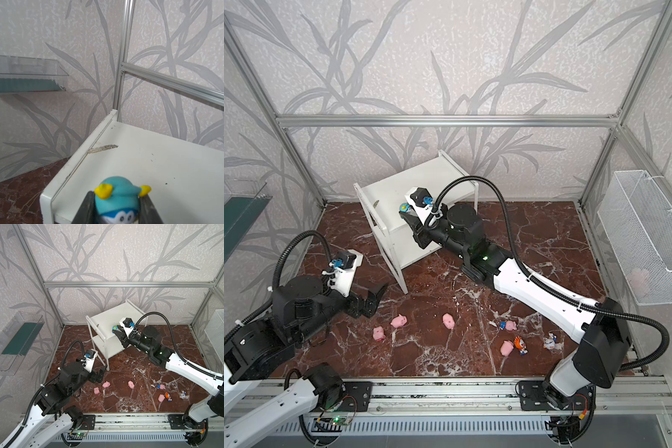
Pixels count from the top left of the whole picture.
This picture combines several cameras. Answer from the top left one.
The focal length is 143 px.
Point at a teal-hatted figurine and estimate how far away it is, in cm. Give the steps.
Position in the image: (118, 197)
Edges: (94, 199), (135, 220)
Span in the image = sqrt((135 - 94)^2 + (220 - 199)^2) = 46 px
Physical span ≈ 2.6 cm
Depth = focal length * physical span / span in the image = 143 * 2.6 / 46 = 8.1 cm
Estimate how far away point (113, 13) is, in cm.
59.1
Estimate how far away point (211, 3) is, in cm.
40.2
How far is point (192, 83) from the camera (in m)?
0.454
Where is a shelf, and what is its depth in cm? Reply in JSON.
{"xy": [192, 181], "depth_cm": 19.0}
